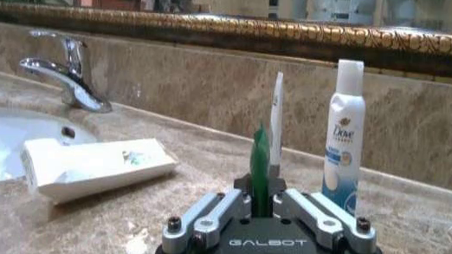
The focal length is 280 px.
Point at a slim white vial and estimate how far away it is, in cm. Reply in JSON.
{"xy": [275, 116], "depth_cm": 41.1}
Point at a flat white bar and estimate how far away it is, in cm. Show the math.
Pixel: (94, 166)
Edge pixels: (25, 171), (172, 171)
Span in the image = 172 - 25 = 147 px
Actual span ≈ 16.2 cm
Depth = focal length × actual span / span in the image = 280 × 16.2 / 147 = 30.9 cm
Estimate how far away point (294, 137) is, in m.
0.52
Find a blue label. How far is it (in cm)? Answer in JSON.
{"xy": [333, 155], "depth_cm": 30.7}
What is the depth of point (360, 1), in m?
1.19
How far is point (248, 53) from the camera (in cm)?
55.7
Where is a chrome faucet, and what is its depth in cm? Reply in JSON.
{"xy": [64, 74], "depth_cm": 60.0}
